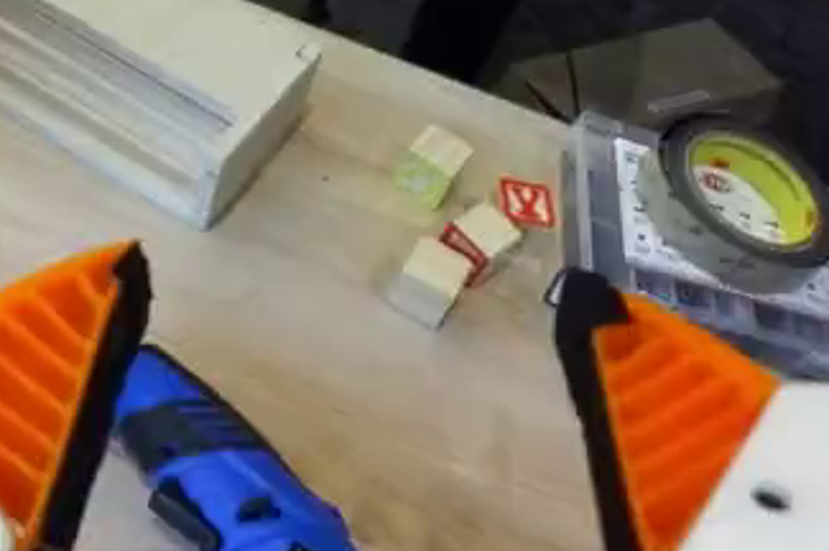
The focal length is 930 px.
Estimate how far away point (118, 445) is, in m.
0.399
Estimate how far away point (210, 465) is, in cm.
36.4
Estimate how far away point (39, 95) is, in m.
0.493
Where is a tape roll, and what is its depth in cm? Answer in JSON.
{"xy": [738, 200], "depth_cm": 55.5}
